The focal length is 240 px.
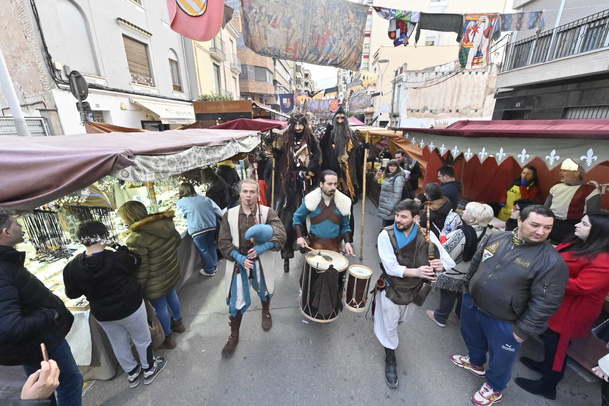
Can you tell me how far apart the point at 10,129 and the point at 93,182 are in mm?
9178

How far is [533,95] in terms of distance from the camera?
9430mm

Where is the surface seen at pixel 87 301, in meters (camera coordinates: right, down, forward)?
(-2.29, 1.03, 2.53)

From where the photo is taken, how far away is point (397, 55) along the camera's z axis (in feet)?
78.2

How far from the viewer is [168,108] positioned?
1178cm

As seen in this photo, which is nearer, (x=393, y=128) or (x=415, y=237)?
(x=415, y=237)

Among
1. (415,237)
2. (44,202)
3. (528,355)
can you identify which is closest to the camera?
(44,202)

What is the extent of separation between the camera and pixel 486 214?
286cm

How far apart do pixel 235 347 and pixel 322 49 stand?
496 centimetres

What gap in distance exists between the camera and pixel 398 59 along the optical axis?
23891 mm

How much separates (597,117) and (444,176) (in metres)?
7.34

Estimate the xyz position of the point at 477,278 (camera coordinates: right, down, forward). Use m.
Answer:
(1.70, 0.74, 2.37)

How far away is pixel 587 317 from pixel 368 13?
528 centimetres

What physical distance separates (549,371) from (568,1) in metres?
12.7

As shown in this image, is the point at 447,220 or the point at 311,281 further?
the point at 447,220

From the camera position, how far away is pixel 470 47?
16.4 ft

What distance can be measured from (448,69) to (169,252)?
1893cm

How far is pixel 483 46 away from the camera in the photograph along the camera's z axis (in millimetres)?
4961

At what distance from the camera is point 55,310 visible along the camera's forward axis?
6.17ft

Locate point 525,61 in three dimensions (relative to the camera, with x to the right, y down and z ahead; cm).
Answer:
(901, -578, 982)

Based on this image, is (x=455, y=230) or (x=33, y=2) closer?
(x=455, y=230)

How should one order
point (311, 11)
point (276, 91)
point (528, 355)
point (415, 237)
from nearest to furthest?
point (415, 237) < point (528, 355) < point (311, 11) < point (276, 91)

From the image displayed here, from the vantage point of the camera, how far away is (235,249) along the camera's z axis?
9.15 ft
